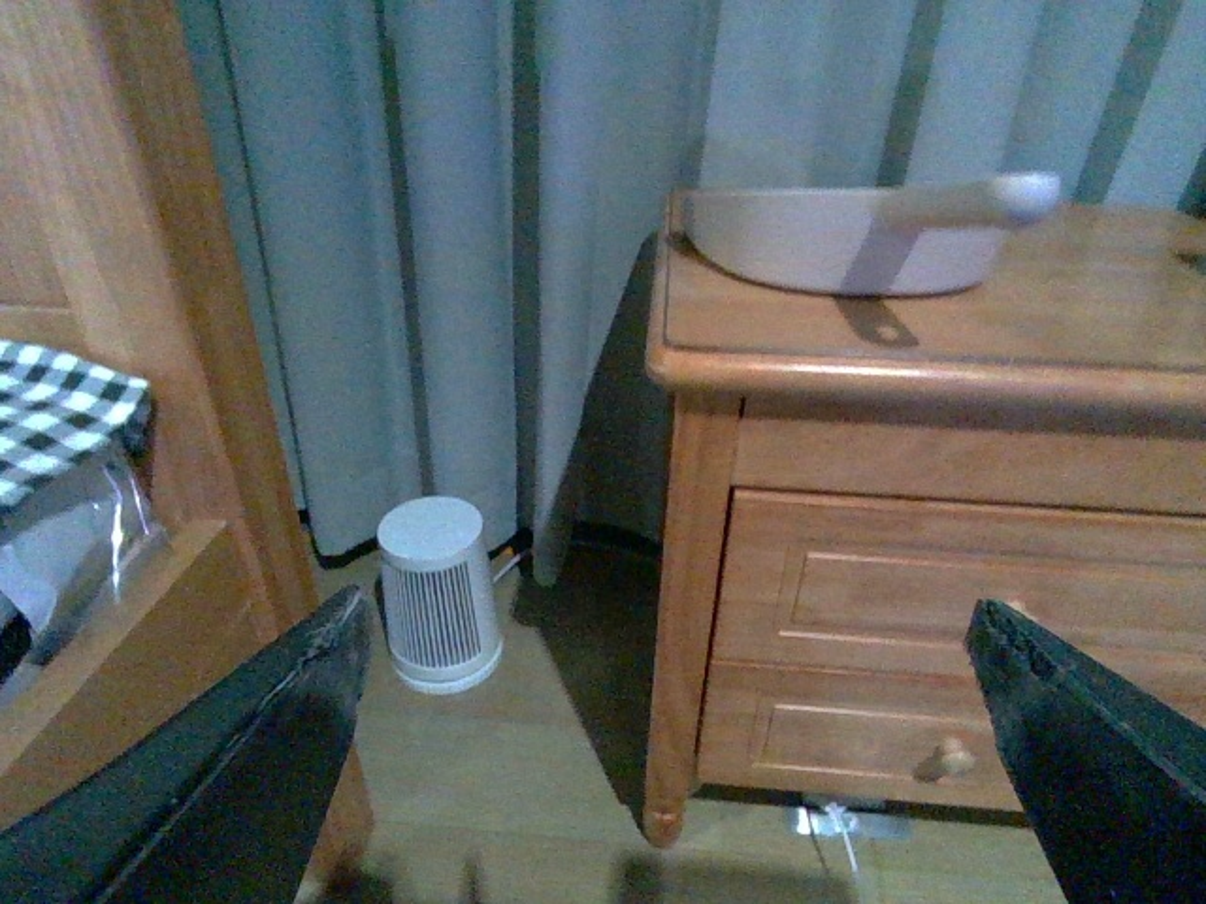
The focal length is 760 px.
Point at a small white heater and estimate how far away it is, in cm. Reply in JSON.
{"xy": [438, 590], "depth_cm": 77.4}
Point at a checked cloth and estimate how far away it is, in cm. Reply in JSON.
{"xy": [66, 403], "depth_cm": 37.7}
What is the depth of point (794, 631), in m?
0.507
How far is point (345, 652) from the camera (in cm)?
9.3
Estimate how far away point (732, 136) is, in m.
0.680
